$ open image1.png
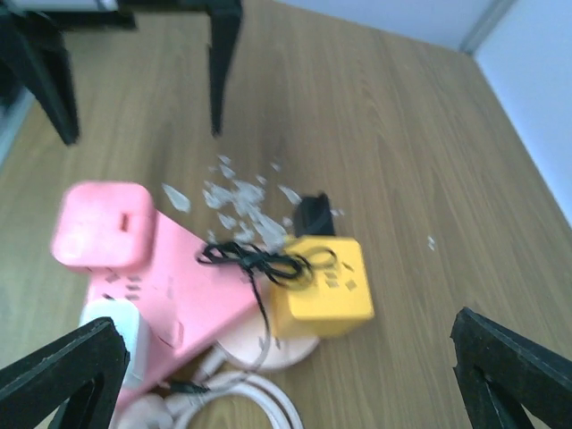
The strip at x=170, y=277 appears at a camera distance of 242 mm.
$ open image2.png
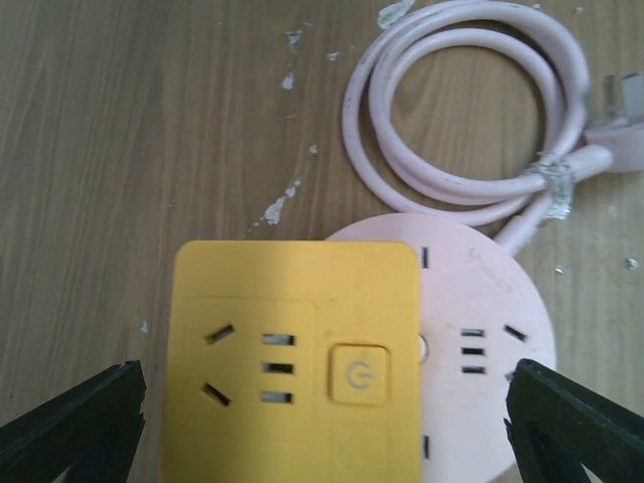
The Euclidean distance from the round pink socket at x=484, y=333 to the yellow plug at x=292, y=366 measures 80 mm.
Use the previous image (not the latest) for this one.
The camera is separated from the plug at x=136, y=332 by 184 mm.
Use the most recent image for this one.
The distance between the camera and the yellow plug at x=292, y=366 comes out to 89 mm.
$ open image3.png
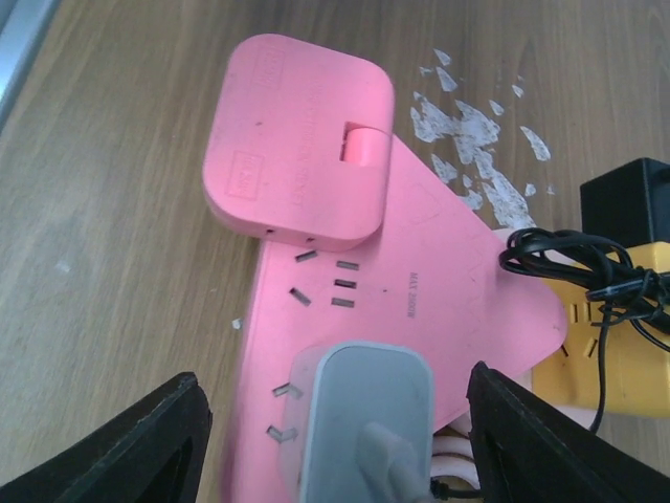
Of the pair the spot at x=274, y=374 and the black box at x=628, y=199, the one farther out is the black box at x=628, y=199.
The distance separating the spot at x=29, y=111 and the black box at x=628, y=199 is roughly 257 mm.
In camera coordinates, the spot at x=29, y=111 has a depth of 165 mm.
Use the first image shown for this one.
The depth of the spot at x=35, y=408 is 63 mm.
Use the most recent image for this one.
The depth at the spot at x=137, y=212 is 170 mm.
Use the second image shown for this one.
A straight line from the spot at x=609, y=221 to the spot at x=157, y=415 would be 216 mm long.
